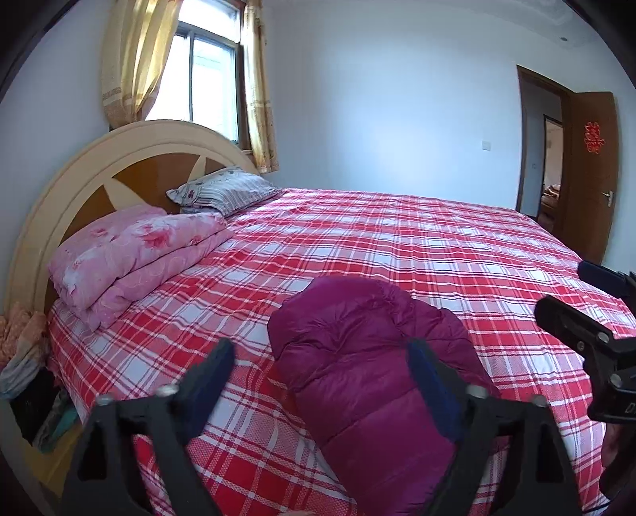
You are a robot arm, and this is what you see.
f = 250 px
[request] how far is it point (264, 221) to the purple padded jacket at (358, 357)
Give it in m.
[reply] Best guess: 0.78 m.
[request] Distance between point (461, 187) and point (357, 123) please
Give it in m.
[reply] It comes to 1.18 m.
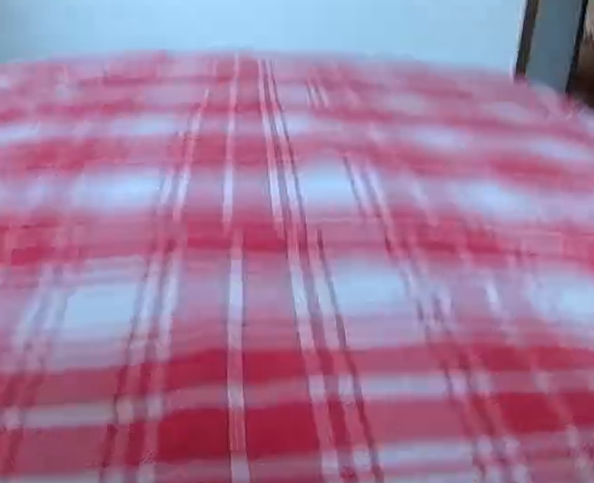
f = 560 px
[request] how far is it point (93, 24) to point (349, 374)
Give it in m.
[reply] Best guess: 1.79 m.
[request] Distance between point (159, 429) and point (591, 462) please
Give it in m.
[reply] It comes to 0.21 m.
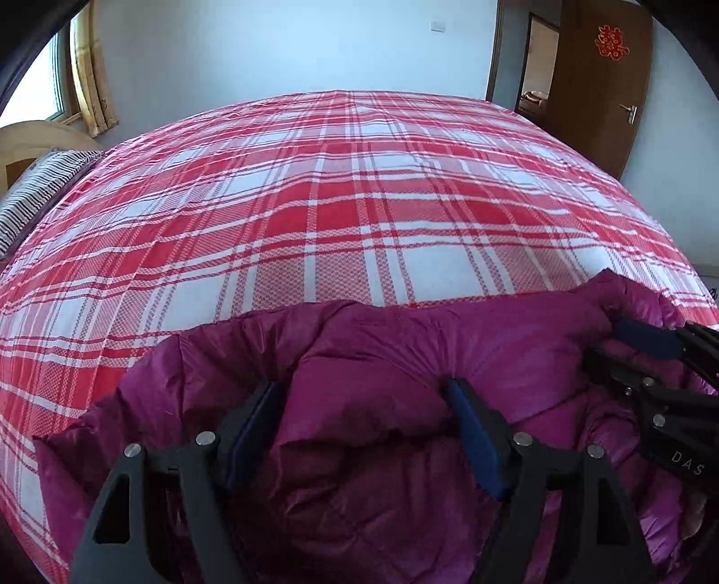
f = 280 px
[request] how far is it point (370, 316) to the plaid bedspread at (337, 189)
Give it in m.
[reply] Best guess: 0.15 m.
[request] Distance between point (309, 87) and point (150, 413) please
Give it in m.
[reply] It comes to 1.91 m.
